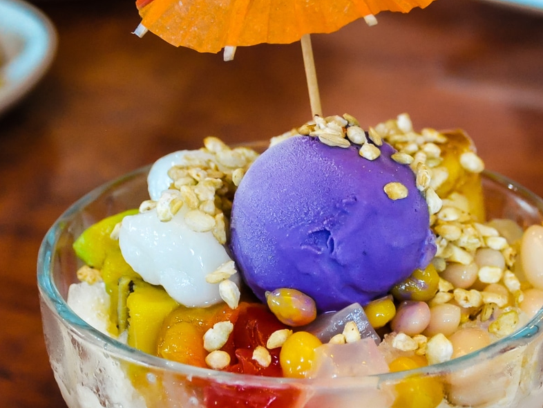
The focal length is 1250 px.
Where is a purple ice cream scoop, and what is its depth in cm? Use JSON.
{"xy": [327, 223], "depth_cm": 27.4}
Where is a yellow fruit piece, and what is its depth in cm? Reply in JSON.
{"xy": [460, 173], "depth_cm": 31.1}
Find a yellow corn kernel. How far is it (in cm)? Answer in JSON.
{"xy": [298, 354], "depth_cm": 25.4}
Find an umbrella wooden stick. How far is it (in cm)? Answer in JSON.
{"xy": [311, 76], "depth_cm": 29.0}
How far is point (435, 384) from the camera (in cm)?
24.6
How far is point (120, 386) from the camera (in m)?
0.257
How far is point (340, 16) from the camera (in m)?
0.263
